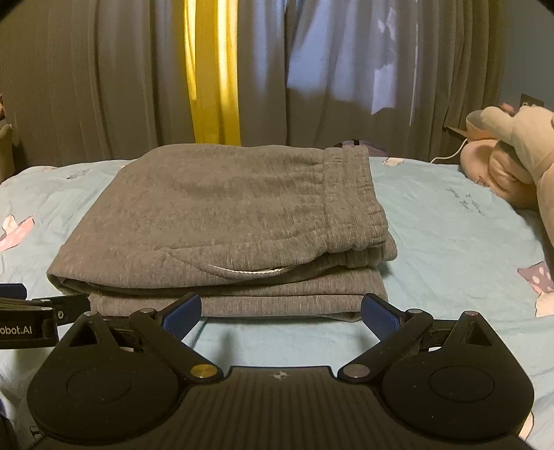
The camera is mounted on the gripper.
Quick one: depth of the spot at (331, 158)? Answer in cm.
The camera is separated from the spot at (331, 158) by 25.7 cm.
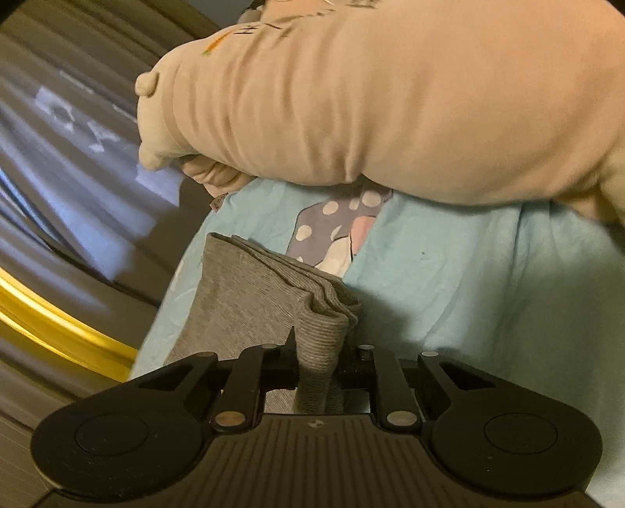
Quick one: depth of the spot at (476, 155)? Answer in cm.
The camera is separated from the spot at (476, 155) by 9.7 cm.
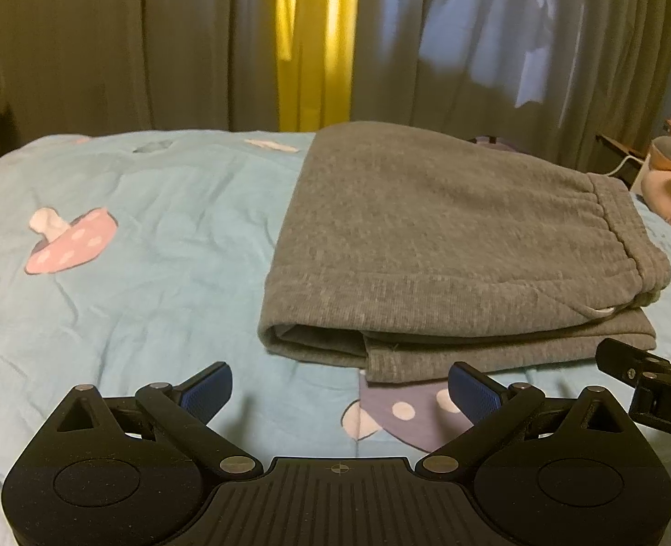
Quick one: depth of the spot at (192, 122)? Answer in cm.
The camera is separated from the spot at (192, 122) by 90.8 cm.
